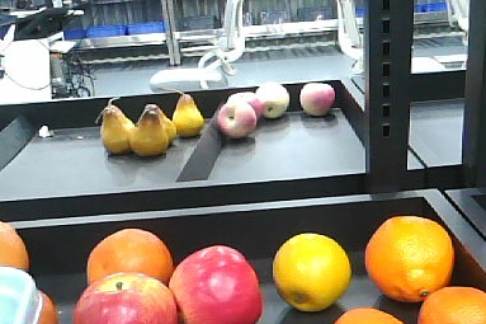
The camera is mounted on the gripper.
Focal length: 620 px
estimated width of the lemon seen at column 311, row 264:
0.084 metres
distance camera to the lemon seen at column 311, row 264:
0.656 metres
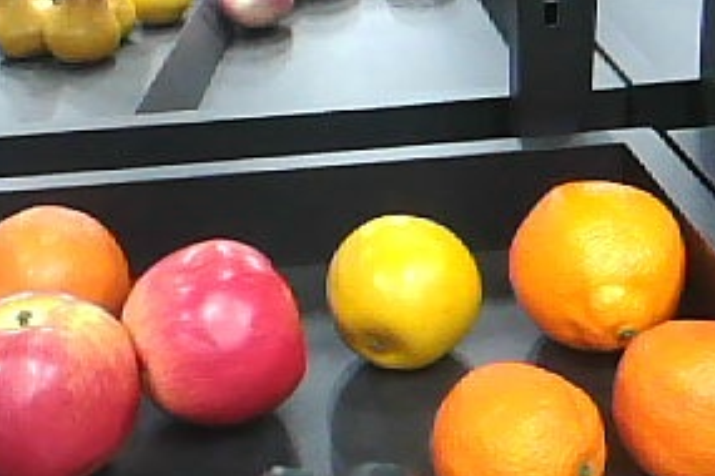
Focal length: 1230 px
distance camera to the lemon seen at column 402, row 276:
0.655 metres
